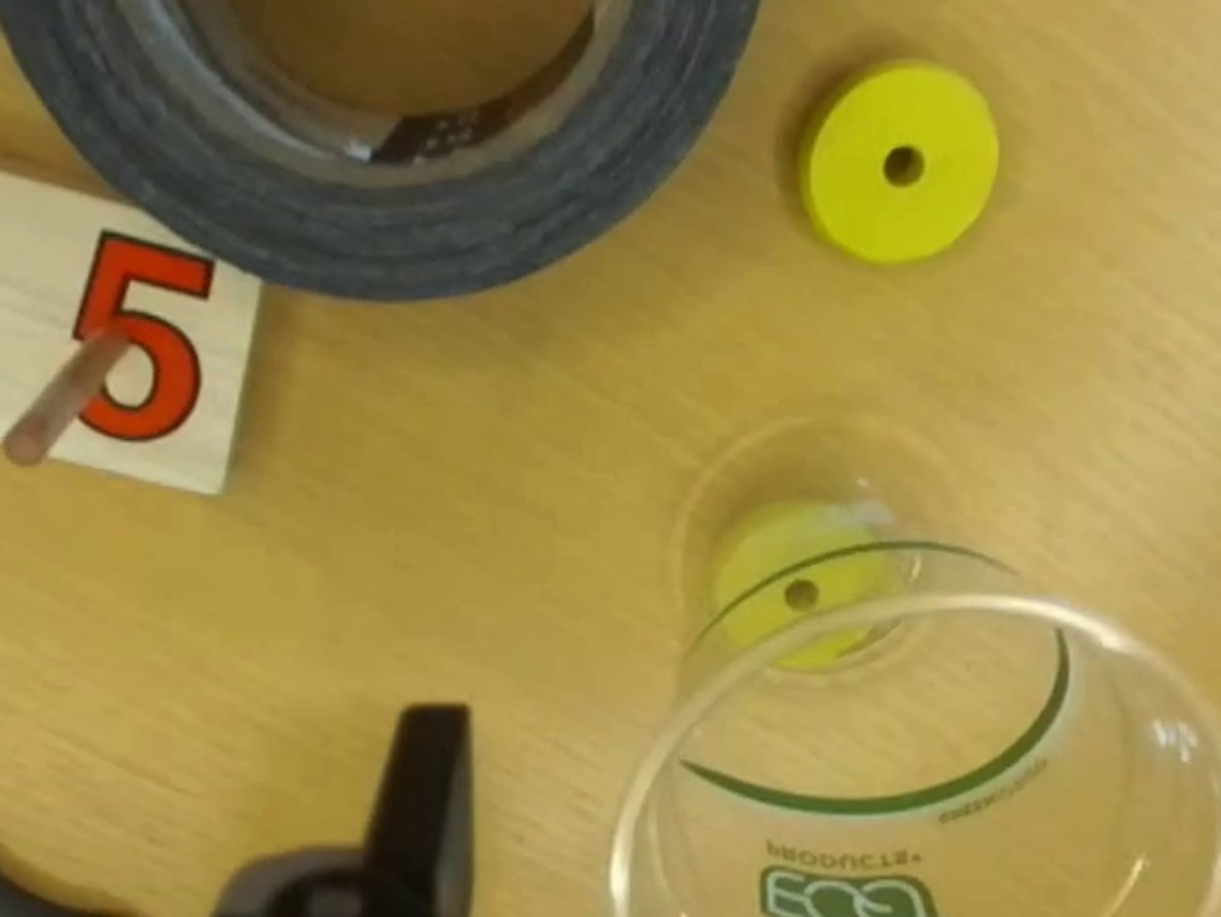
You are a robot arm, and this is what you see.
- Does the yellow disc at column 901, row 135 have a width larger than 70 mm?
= No
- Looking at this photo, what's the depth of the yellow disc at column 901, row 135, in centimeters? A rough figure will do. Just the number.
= 27
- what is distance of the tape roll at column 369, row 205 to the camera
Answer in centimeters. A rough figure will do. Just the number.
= 23
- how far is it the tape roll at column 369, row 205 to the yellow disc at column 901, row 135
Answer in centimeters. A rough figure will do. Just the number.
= 10
